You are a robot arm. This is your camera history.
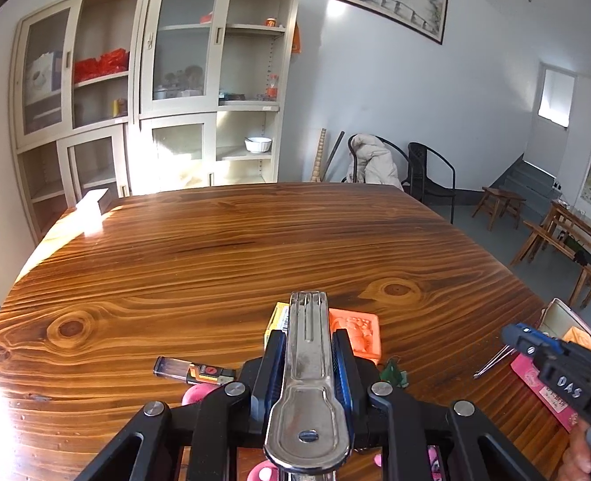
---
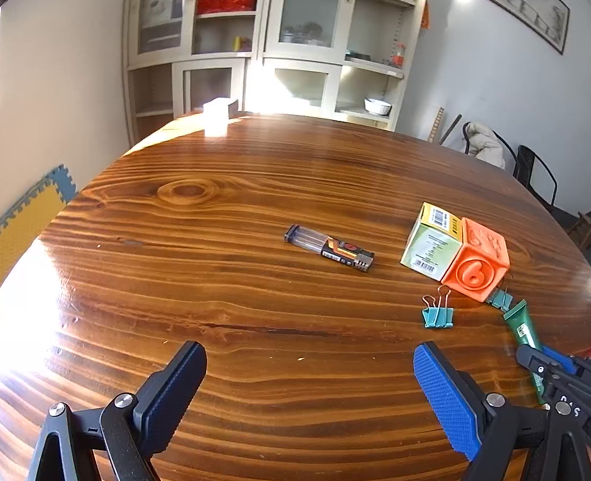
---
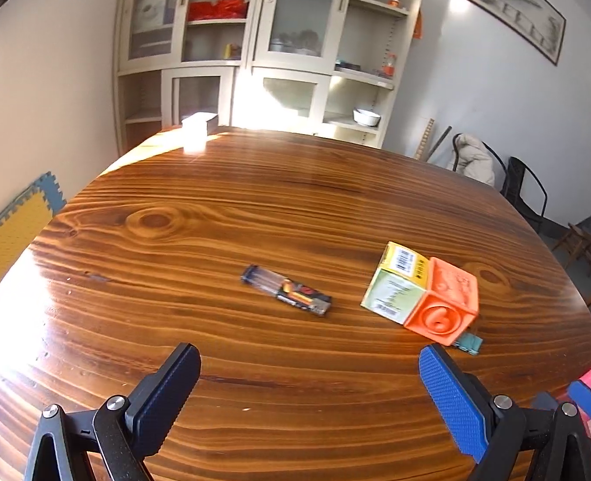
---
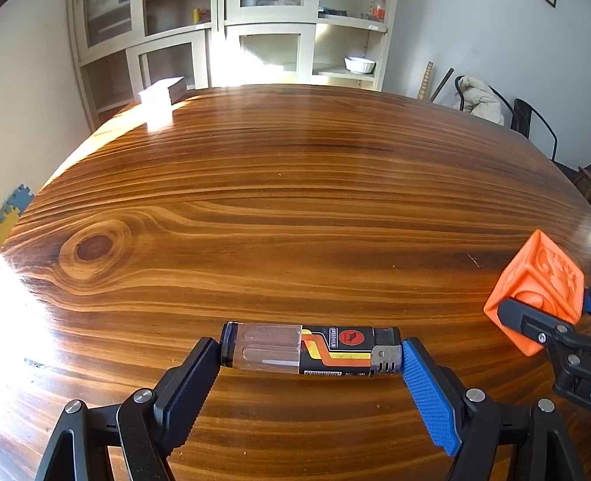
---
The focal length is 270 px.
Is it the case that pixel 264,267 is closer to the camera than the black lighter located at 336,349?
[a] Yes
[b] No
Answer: [b]
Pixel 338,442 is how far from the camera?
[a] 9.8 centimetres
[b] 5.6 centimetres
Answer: [a]
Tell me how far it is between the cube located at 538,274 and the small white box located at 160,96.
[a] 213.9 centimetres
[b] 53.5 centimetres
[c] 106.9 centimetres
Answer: [b]
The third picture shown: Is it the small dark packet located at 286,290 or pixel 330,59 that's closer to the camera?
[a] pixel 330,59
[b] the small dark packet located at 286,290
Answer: [b]
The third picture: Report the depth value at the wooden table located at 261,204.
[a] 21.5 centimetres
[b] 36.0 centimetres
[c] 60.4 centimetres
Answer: [b]
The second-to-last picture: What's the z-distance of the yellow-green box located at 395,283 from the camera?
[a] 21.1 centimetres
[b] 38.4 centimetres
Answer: [a]
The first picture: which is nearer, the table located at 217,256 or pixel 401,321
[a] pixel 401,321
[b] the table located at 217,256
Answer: [a]
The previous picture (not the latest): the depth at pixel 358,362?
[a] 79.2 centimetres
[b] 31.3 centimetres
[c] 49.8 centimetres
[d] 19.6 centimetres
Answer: [d]
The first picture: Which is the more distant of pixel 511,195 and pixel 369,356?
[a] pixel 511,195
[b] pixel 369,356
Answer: [a]
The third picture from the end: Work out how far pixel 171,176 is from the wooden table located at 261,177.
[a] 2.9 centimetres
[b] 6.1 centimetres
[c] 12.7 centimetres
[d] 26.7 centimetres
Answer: [c]
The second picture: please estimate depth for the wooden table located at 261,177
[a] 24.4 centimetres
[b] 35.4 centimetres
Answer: [b]
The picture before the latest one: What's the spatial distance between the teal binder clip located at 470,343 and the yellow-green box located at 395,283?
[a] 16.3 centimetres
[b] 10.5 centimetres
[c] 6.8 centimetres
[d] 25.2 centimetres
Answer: [b]
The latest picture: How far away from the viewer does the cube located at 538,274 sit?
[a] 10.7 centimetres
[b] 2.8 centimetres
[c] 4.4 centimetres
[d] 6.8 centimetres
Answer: [a]
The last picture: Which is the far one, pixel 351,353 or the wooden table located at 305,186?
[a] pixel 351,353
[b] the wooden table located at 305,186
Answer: [b]
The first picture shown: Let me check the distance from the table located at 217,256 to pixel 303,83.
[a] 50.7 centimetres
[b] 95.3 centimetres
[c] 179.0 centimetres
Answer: [c]
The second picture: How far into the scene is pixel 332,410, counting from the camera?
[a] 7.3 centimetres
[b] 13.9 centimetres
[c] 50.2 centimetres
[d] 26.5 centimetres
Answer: [b]
